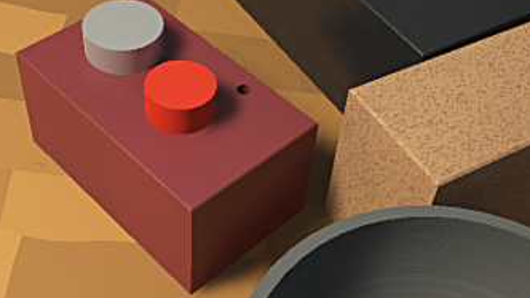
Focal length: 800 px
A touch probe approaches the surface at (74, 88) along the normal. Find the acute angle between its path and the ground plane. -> 89°.
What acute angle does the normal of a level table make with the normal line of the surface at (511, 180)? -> 90°.
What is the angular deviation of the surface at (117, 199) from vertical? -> 0°.
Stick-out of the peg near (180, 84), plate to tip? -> 11 mm.
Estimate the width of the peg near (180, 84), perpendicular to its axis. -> 23 mm.
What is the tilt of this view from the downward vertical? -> 42°.
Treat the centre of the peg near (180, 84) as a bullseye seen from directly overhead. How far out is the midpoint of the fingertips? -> 149 mm.
